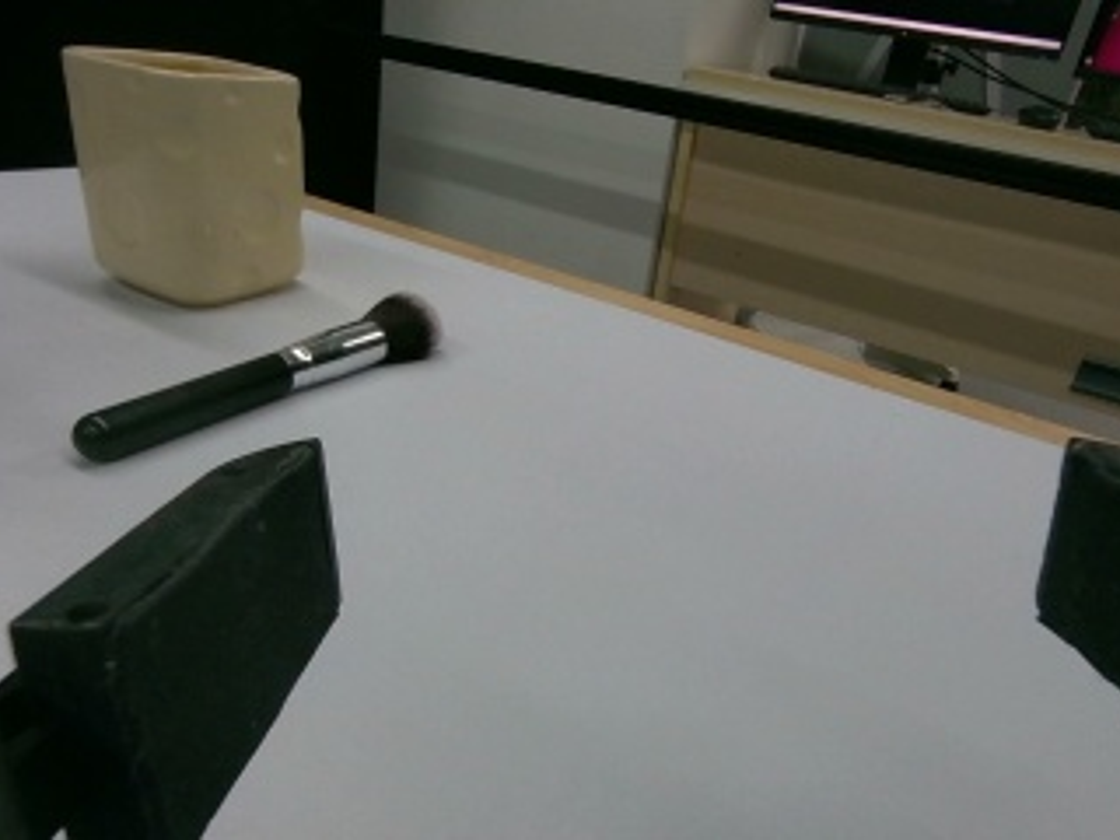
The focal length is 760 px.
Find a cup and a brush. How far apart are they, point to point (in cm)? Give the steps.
Cup: at (190, 166), depth ~ 34.3 cm
Brush: at (253, 383), depth ~ 29.6 cm
Offset across the image ~ 11.3 cm
Depth offset = 34.3 - 29.6 = 4.7 cm
Total distance = sqrt(offset across the image**2 + depth offset**2) = sqrt(11.3**2 + 4.7**2) = 12.2 cm
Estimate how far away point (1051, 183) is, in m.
0.96
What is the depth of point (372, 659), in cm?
19.6
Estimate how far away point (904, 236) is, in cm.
137.0
